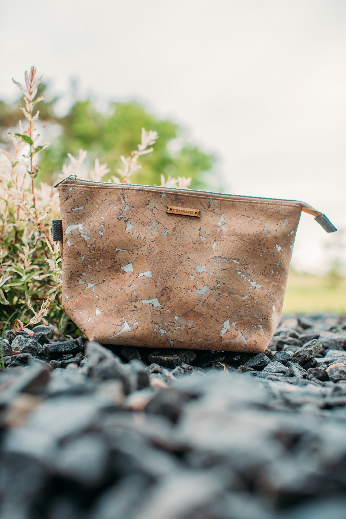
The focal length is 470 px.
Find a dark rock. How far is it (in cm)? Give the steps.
Pixel: (83, 460)
Endpoints: (54, 471), (108, 450)
Size in pixels = sqrt((108 - 54)**2 + (471 - 450)**2) = 58 px
Real size ~ 3.4 cm
Distance from the camera = focal length * real size / size in pixels = 470 * 3.4 / 58 = 27.6 cm
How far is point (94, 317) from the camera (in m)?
0.519
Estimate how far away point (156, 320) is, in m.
0.518
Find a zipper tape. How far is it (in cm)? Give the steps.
Pixel: (220, 196)
Endpoints: (60, 181), (330, 220)
Size in pixels = sqrt((330 - 60)**2 + (220 - 181)**2) = 273 px
Real size ~ 32.3 cm
Distance from the camera = focal length * real size / size in pixels = 470 * 32.3 / 273 = 55.6 cm
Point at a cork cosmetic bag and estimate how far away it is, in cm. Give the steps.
Pixel: (175, 264)
Endpoints: (63, 256), (287, 272)
Size in pixels = sqrt((287 - 63)**2 + (272 - 256)**2) = 225 px
Real size ~ 25.1 cm
Distance from the camera = focal length * real size / size in pixels = 470 * 25.1 / 225 = 52.4 cm
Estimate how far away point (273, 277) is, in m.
0.547
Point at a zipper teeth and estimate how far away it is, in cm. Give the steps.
Pixel: (187, 191)
Endpoints: (65, 179), (314, 208)
Size in pixels = sqrt((314 - 65)**2 + (208 - 179)**2) = 251 px
Real size ~ 28.2 cm
Distance from the camera = focal length * real size / size in pixels = 470 * 28.2 / 251 = 52.8 cm
